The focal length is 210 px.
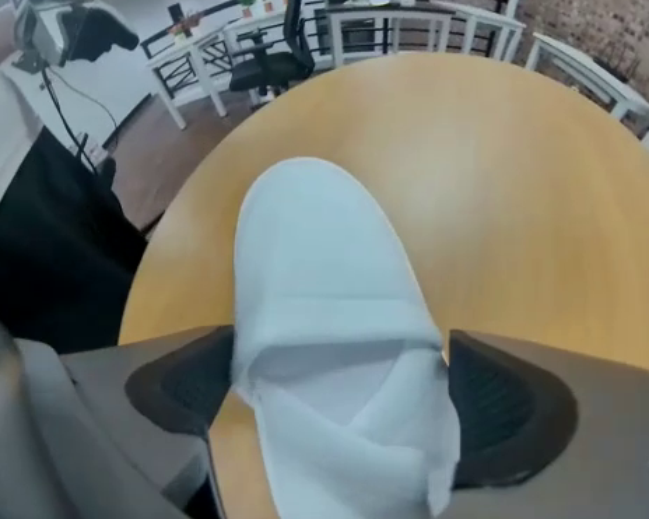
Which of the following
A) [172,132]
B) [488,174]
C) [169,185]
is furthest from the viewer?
[172,132]

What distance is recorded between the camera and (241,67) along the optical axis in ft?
3.946

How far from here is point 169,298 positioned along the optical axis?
0.169 meters

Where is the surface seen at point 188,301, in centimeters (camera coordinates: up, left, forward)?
(-3.8, 11.6, 16.6)

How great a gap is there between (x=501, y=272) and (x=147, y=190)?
242.9 cm

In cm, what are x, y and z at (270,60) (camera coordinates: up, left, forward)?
(145.3, 43.7, 114.6)

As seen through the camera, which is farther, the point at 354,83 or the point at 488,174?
the point at 354,83

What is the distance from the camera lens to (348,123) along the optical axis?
21.9 centimetres

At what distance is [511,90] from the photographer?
216 mm

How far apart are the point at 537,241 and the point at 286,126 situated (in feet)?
0.991

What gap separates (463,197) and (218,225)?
231mm

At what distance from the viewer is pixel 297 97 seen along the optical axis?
0.841 feet

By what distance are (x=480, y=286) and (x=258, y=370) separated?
15.4 cm

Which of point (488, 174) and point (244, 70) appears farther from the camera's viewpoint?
point (244, 70)

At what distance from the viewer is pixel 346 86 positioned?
0.254 m

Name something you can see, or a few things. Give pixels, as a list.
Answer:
- slipper [318,255]

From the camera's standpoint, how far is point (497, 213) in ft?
0.499

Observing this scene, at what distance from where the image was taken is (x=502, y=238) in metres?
0.144
